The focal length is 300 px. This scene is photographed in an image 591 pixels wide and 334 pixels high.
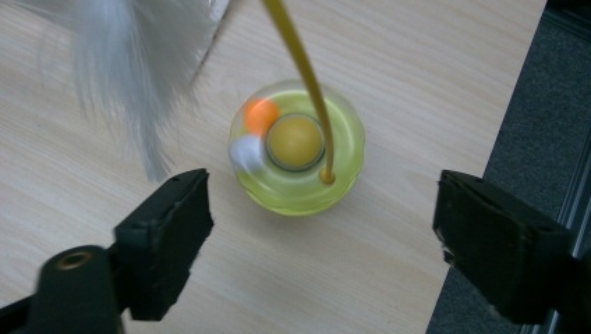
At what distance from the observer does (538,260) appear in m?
0.061

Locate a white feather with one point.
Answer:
[135, 48]

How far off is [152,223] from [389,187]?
206 millimetres

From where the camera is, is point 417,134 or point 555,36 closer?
point 417,134

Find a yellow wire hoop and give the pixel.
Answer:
(300, 63)

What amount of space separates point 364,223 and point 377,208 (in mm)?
16

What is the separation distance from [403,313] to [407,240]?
0.177ft

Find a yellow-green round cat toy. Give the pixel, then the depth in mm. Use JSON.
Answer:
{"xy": [300, 148], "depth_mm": 179}

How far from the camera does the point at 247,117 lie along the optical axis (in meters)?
0.189

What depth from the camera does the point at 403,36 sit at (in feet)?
0.881

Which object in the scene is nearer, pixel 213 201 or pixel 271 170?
pixel 271 170

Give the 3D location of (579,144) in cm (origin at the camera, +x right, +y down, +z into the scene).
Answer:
(89.0, -7.1, 94.3)

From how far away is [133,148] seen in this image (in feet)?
0.779

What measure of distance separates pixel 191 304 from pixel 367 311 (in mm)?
128

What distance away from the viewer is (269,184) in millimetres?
185

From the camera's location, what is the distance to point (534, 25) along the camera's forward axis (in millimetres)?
279

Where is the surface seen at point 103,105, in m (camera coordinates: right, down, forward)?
(-0.154, -0.050, 0.243)

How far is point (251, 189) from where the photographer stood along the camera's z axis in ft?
0.610

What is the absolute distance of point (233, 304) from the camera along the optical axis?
0.219 m

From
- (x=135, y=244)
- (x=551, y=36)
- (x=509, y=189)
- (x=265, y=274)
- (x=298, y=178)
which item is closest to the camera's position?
(x=135, y=244)
